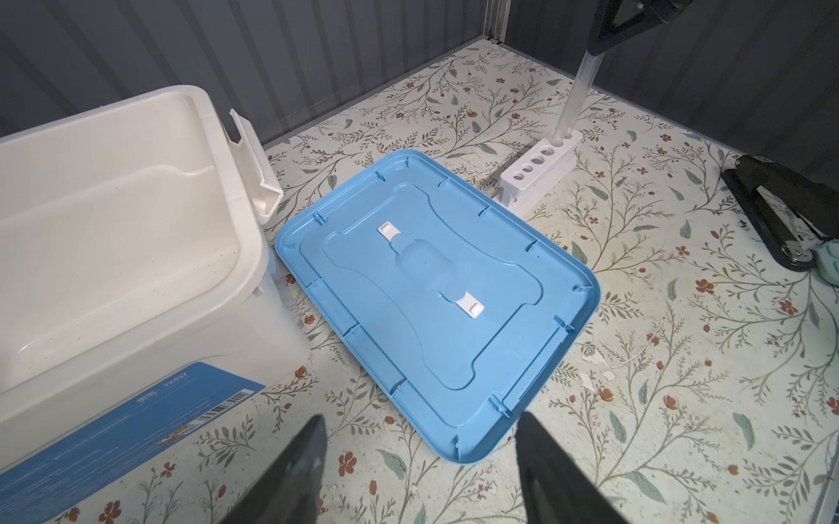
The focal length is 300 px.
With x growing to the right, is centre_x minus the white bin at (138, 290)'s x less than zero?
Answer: no
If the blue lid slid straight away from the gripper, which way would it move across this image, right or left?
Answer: right
